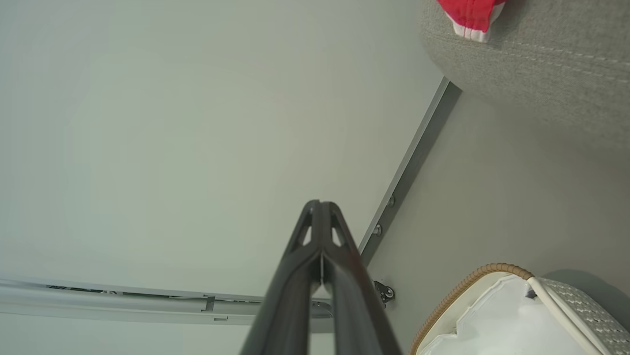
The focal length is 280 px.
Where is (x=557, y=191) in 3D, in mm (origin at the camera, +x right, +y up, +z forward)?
(388, -22, 444)

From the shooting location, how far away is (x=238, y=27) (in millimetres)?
535

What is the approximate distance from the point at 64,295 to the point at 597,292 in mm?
1067

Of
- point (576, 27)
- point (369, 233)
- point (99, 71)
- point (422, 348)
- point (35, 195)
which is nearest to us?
point (576, 27)

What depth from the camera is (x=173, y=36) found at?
51.9cm

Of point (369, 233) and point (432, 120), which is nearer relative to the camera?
point (432, 120)

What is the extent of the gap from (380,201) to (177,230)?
547 mm

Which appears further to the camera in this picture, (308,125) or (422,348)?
(308,125)

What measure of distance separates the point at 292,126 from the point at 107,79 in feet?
1.216

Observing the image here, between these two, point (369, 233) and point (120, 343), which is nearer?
point (120, 343)

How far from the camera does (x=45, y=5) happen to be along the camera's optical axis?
0.449 m

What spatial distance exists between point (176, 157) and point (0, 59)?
340 mm

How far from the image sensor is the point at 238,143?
0.642m

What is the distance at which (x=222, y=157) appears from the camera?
651 mm

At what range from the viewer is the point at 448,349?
0.452 m

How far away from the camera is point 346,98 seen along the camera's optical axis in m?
0.632

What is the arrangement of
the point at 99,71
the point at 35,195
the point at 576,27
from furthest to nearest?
the point at 35,195 → the point at 99,71 → the point at 576,27

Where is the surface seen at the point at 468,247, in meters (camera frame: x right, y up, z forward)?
(0.320, -0.145, 0.582)

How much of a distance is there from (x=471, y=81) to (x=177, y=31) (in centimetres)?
50.4

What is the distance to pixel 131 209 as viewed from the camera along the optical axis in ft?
2.170

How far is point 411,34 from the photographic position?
59.0 centimetres

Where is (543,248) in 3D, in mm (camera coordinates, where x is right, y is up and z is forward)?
(370, -115, 447)

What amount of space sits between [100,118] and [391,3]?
2.038 feet
